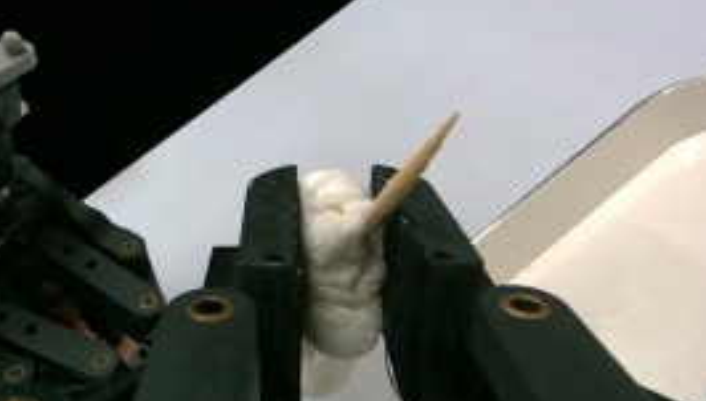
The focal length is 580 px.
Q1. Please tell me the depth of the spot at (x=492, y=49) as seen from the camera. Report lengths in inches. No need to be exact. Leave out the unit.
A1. 12

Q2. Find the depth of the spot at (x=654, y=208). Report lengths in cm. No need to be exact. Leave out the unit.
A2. 19

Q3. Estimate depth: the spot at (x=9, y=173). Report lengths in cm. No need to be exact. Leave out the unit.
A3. 18

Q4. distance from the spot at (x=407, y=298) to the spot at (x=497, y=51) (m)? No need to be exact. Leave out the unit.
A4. 0.26

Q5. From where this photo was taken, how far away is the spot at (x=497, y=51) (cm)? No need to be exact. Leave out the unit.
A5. 31

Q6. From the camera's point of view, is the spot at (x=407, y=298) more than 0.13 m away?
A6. No.

